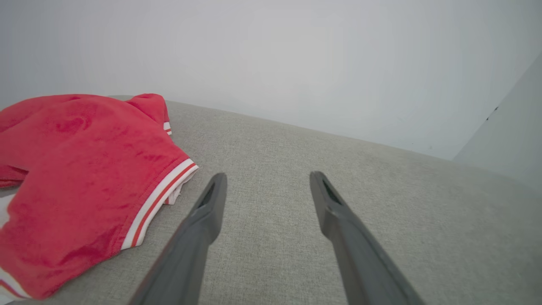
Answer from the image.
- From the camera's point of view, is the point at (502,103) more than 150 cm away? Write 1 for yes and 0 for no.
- 0
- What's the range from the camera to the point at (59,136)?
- 18.8 cm
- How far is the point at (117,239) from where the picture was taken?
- 17.5 cm
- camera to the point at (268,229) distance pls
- 22.2 cm
